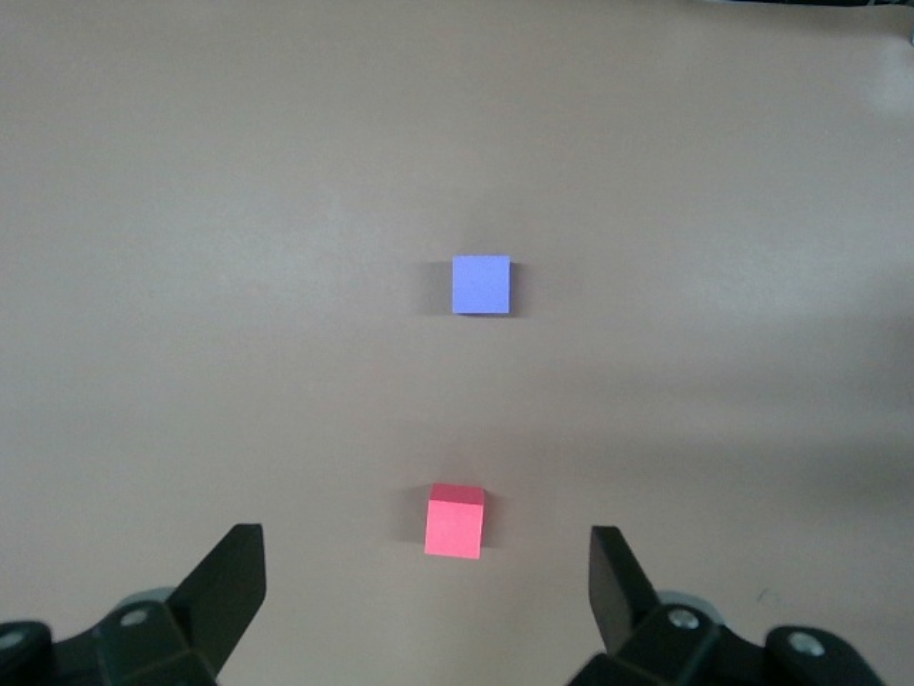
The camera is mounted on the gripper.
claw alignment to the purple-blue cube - 3.0 centimetres to the right, 10.3 centimetres up
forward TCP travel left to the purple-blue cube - 43.3 centimetres
